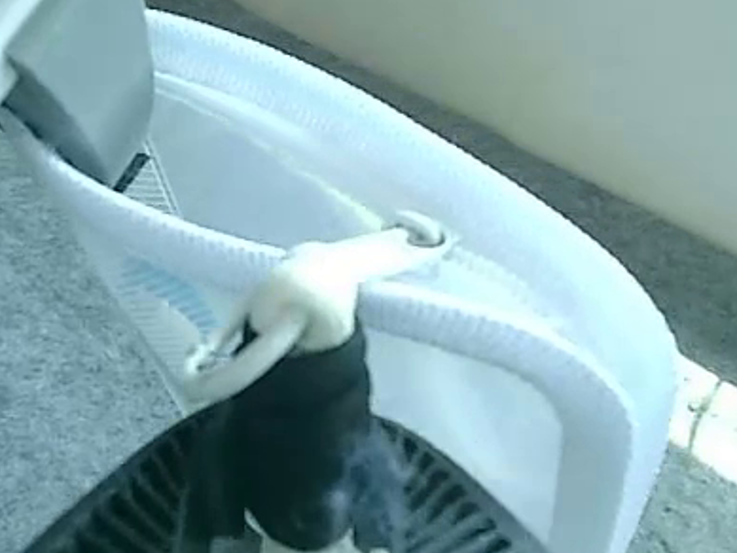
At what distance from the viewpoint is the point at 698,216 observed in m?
0.499

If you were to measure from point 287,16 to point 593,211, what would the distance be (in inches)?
12.06

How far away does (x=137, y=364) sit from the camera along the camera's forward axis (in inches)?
14.53

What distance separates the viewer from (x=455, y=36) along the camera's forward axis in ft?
1.860

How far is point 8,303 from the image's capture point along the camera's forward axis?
0.389 metres

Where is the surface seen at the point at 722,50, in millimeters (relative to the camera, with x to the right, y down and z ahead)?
(184, -118, 452)

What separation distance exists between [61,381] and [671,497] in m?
0.254

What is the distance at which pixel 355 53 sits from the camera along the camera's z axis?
63.6 centimetres

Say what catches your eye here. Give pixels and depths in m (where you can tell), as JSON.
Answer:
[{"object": "pale wall", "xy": [565, 0], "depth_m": 0.502}, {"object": "slider", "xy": [413, 235]}]

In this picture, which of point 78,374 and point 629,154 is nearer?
point 78,374

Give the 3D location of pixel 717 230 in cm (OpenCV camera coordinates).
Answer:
(19.8, -2.6, 49.3)

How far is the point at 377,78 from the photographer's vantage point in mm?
616

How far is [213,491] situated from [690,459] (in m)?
0.302

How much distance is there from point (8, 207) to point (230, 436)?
381 mm

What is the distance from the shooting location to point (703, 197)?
0.491 metres

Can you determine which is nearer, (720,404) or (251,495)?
(251,495)

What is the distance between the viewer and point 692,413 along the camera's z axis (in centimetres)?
38.3

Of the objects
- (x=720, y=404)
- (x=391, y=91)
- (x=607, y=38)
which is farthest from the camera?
(x=391, y=91)
